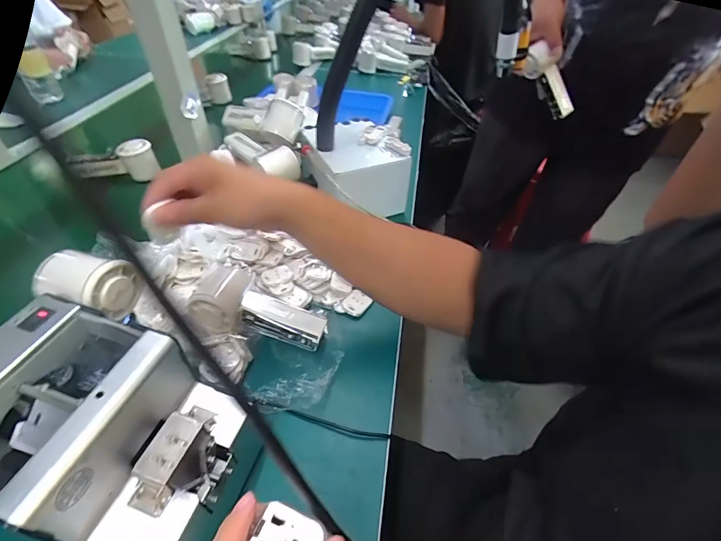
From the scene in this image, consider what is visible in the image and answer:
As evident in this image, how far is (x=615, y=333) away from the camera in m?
0.239

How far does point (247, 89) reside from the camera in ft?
4.191

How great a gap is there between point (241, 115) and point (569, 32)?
0.582 metres

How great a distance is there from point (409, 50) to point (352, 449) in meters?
1.271

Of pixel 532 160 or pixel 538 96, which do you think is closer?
pixel 538 96

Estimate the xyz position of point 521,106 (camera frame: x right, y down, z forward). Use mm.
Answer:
(343, -349, 782)

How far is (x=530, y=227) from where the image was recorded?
955 mm

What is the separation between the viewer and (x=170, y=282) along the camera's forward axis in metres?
0.498

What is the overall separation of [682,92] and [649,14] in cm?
15.1

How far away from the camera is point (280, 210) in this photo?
13.90 inches

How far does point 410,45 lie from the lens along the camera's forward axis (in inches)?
49.13

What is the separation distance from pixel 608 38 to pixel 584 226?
447 mm

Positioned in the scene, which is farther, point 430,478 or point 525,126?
point 525,126

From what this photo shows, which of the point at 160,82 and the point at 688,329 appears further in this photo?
the point at 160,82

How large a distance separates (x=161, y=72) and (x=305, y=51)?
2.515 ft

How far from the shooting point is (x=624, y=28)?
659 mm

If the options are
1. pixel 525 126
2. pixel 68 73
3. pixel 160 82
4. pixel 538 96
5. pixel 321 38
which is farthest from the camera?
pixel 321 38

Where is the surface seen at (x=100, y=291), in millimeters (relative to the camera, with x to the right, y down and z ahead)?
(-218, 17, 308)

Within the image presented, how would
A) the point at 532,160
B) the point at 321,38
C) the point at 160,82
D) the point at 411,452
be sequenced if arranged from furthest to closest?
1. the point at 321,38
2. the point at 532,160
3. the point at 160,82
4. the point at 411,452

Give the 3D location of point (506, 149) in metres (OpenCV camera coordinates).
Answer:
(0.361, -0.299, 0.908)

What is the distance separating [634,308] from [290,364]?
1.079 feet

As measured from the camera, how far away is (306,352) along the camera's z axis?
0.426 m

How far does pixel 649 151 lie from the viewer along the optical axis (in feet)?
2.583
